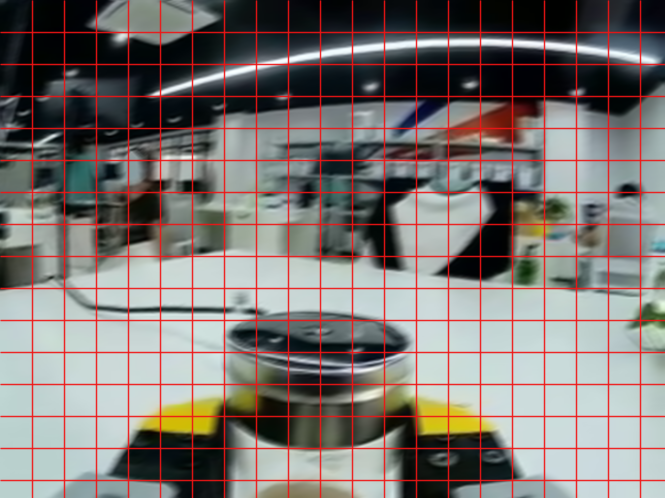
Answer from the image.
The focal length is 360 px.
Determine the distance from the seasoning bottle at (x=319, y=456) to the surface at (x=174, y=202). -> Approximately 2.7 m.
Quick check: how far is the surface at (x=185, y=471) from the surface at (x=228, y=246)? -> Approximately 3.4 m.
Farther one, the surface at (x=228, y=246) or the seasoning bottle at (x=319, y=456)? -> The surface at (x=228, y=246).
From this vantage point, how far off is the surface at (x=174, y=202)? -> Approximately 2.4 m.
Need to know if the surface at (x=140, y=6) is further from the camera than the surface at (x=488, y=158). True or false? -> False.
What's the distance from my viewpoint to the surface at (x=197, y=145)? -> Approximately 5.3 m.
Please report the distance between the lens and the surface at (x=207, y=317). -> Approximately 0.5 m.
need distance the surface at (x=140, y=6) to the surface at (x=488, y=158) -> Approximately 4.3 m.
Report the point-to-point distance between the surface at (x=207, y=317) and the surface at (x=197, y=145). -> Approximately 5.6 m.
